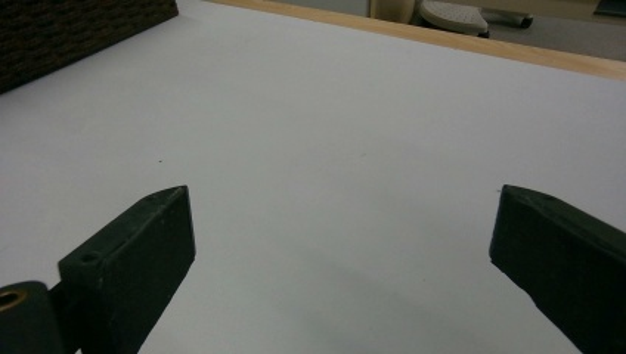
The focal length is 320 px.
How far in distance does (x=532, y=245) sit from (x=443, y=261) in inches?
4.77

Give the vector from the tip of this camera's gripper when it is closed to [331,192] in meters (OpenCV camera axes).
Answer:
(0.005, 0.005, 0.124)

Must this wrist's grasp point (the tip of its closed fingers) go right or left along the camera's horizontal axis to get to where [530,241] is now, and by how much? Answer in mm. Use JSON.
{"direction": "right", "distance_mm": 46}

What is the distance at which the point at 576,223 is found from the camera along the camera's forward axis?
70 millimetres

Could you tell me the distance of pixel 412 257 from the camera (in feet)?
0.64

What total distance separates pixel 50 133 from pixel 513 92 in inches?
17.76

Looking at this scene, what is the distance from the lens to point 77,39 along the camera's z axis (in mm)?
403

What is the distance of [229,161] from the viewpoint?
10.48 inches

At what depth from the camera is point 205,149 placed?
0.28m

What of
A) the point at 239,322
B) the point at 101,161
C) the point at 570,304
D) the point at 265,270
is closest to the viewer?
the point at 570,304

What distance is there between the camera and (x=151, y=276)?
72 millimetres

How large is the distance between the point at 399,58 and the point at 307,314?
0.31m

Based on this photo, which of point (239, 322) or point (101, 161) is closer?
point (239, 322)

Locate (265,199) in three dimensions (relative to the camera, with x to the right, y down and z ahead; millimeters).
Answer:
(-35, 17, 235)

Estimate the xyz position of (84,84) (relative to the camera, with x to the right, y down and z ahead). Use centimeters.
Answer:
(-26.6, -10.7, 37.2)

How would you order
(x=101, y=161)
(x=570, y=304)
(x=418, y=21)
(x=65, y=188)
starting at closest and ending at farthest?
(x=570, y=304) < (x=65, y=188) < (x=101, y=161) < (x=418, y=21)

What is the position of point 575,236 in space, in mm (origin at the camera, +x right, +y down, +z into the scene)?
(57, 13, 69)

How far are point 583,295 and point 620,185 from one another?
226mm

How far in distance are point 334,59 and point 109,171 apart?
0.26 meters

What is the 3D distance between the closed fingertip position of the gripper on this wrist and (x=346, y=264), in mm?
96

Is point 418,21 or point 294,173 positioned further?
point 418,21

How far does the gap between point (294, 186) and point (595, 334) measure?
19.2 cm

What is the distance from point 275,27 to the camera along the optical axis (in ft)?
1.50

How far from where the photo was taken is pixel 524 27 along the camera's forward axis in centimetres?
169.0

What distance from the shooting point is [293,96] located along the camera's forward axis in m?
0.33

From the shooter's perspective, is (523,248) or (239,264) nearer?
(523,248)

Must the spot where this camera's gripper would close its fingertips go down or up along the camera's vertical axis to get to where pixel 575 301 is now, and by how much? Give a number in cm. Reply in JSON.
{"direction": "down", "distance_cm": 2.1}
